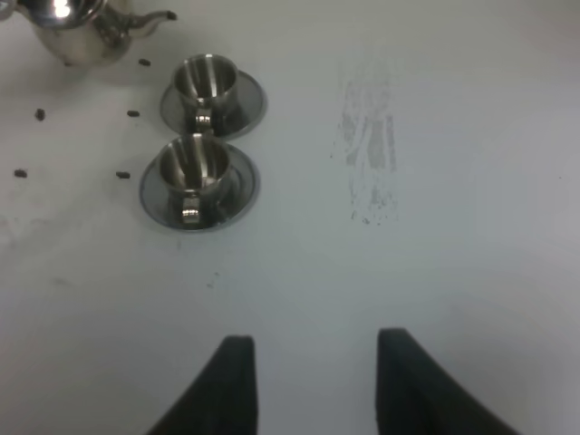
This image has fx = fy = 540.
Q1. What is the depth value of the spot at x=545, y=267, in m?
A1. I'd say 0.403 m.

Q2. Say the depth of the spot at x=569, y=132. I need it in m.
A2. The spot at x=569, y=132 sits about 0.478 m away.

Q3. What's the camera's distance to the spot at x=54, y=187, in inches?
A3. 18.1 in or so.

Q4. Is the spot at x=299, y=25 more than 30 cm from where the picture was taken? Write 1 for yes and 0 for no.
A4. 1

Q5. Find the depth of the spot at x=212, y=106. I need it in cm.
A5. It's roughly 46.5 cm from the lens.

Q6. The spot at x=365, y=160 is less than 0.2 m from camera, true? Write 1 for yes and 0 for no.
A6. 0

